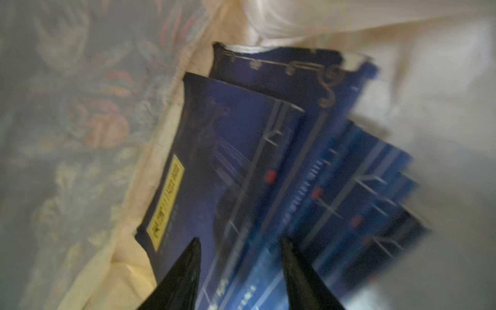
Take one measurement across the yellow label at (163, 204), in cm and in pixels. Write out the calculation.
Real size ≈ 8.0 cm
Edge pixels: (151, 241), (179, 161)
Apparent size = √((179 - 151)² + (241 - 161)²) = 85 px
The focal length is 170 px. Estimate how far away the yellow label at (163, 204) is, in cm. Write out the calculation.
Depth = focal length · real size / apparent size = 170 · 8.0 / 85 = 16.0 cm
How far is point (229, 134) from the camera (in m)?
0.118
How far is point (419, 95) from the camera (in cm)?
8.2
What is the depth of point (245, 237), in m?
0.095
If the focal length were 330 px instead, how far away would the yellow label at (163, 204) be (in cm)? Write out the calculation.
Depth = focal length · real size / apparent size = 330 · 8.0 / 85 = 31.1 cm
